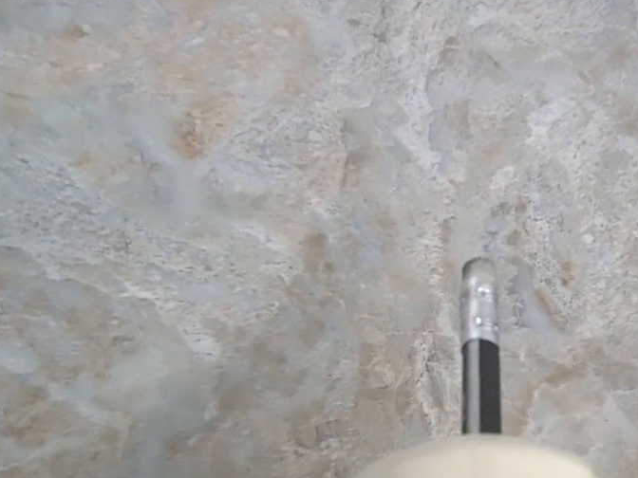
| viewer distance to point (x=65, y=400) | 205 millimeters |
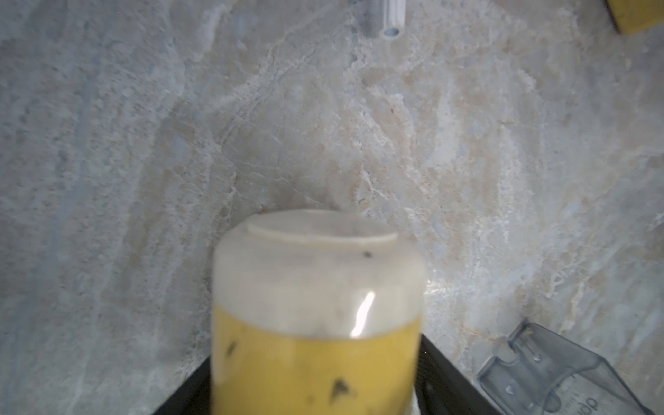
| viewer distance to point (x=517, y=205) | 140 millimeters |
